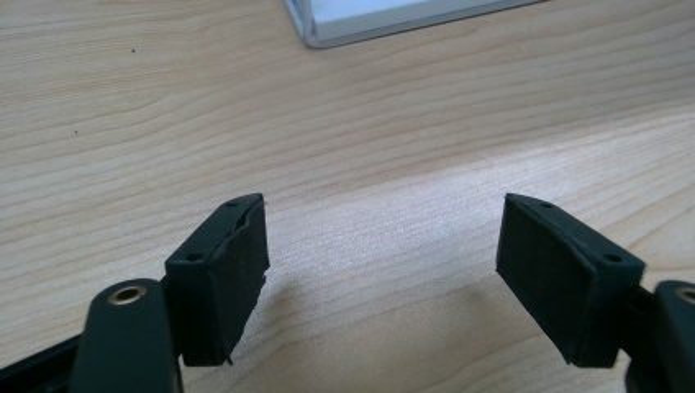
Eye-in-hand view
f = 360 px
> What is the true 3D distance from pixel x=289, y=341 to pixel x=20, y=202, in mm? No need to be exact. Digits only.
116
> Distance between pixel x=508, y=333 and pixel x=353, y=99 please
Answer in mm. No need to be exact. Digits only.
109
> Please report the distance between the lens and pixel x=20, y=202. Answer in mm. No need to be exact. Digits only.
132
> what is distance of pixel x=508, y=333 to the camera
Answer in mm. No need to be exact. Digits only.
104
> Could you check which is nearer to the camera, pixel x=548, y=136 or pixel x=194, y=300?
pixel x=194, y=300
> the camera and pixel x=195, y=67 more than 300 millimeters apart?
no
